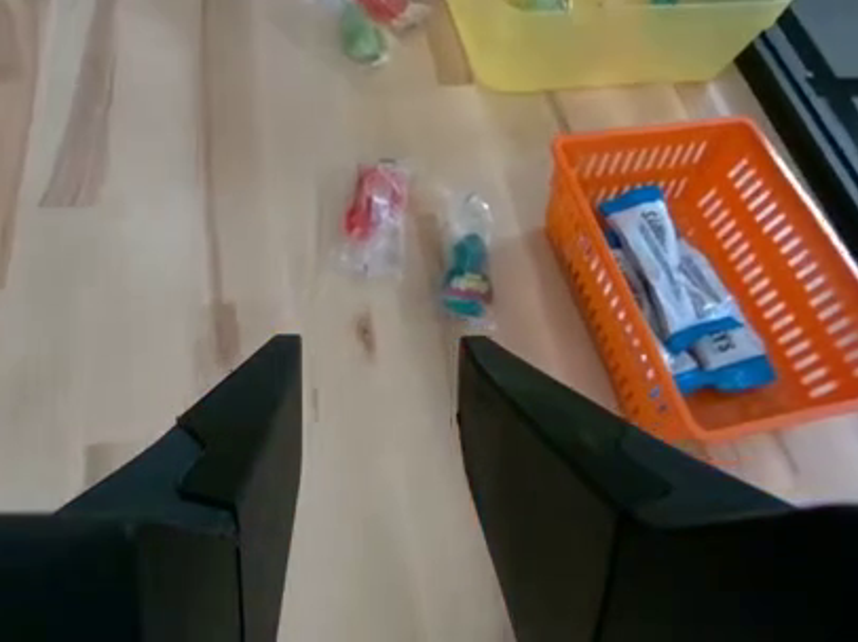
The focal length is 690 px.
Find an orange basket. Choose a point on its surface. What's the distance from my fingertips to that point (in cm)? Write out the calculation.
Where the fingertips would meet: at (398, 377), depth ~ 10.9 cm
Orange basket: at (848, 360), depth ~ 30.3 cm
Forward = object depth - fingertip depth = 30.3 - 10.9 = 19.4 cm
Right of the fingertips ~ 21.9 cm
Down from the fingertips ~ 2.6 cm
Distance = sqrt(forward**2 + right**2 + down**2) = sqrt(19.4**2 + 21.9**2 + 2.6**2) = 29.4 cm
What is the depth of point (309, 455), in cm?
29.8
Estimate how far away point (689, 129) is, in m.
0.341
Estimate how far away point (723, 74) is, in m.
0.449
